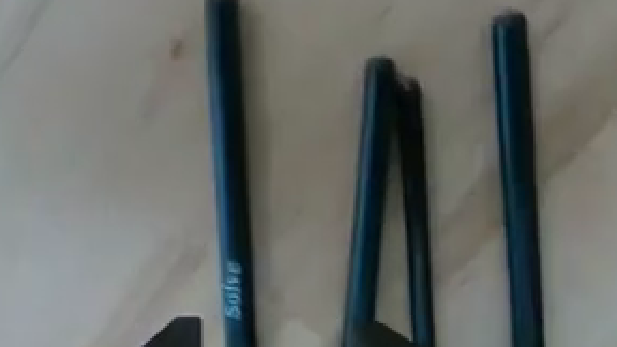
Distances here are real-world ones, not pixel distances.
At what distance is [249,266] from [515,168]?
0.050 m

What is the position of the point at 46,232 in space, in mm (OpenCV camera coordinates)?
(-48, 11, 122)

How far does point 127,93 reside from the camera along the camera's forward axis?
0.116 metres

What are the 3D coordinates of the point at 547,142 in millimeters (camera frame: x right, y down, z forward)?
(41, -5, 129)

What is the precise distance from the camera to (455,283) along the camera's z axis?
0.445 ft

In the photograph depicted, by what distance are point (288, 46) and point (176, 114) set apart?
0.022 m

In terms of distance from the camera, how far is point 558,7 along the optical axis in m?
0.122

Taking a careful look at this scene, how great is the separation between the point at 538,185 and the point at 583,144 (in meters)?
0.010

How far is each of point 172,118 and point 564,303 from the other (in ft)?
0.273

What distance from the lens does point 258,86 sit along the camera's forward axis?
4.69 inches

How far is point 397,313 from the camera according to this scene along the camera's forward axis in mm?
135

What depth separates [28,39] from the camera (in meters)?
0.111

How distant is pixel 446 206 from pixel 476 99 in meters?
0.020

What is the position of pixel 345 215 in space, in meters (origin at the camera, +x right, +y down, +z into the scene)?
(0.006, 0.008, 0.129)

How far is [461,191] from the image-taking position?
0.130 meters

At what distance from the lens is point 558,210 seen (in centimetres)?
13.4

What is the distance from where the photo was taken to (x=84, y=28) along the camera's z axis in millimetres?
112
